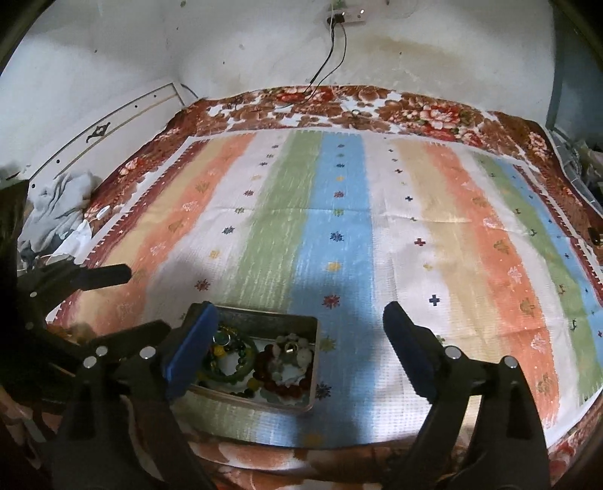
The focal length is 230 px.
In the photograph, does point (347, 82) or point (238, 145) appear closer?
point (238, 145)

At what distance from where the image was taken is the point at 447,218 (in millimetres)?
383

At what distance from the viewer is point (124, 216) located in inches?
18.76

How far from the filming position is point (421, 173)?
492 millimetres

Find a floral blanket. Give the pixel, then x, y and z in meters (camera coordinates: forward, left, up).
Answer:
(414, 109), at (0.743, -0.458, 0.543)

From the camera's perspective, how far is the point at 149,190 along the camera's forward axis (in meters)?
0.553

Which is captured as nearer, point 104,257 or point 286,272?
point 286,272

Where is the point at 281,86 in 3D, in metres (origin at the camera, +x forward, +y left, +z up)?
(0.962, 0.100, 0.784)

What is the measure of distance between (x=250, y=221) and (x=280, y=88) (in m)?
0.909

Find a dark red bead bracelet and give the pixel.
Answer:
(279, 389)

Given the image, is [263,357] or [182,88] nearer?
[263,357]

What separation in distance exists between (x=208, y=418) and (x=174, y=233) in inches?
13.44

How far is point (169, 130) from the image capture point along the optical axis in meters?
0.878

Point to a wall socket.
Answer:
(348,16)

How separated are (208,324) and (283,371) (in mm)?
161

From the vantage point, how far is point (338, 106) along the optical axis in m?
0.828

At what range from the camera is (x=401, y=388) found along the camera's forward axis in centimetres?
19.7

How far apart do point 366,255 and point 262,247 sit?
6.47 inches

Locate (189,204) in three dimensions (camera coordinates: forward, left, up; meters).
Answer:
(0.477, 0.256, 0.090)

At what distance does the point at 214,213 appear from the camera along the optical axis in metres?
0.443

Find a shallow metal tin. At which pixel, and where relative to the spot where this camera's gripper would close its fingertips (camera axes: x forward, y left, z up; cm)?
[263,313], offset (9.7, 4.0, -3.4)

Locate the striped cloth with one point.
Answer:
[339, 225]

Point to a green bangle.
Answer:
[230, 372]
